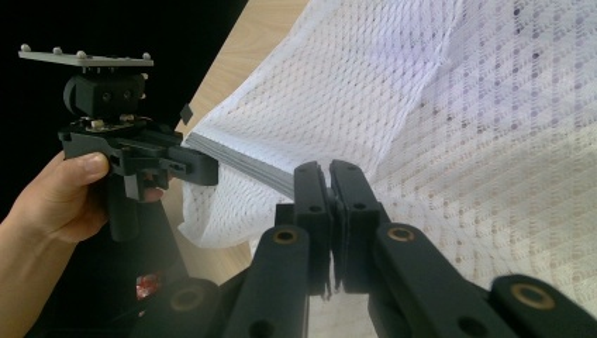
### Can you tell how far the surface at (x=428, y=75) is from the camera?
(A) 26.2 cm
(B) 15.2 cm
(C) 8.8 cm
B

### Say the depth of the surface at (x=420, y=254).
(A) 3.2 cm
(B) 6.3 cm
B

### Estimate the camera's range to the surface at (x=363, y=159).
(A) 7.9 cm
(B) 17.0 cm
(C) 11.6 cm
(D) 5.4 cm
B

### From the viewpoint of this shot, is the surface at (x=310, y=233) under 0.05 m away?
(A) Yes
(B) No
B

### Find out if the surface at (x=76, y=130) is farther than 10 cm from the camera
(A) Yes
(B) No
A

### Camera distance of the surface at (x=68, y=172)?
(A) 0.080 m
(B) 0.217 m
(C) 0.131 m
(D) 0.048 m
B

